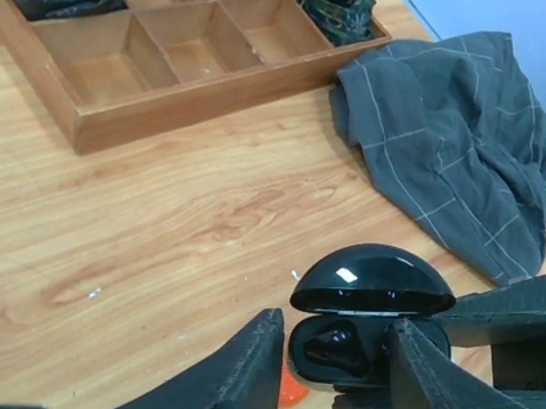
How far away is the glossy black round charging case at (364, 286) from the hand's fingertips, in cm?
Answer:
1.6 centimetres
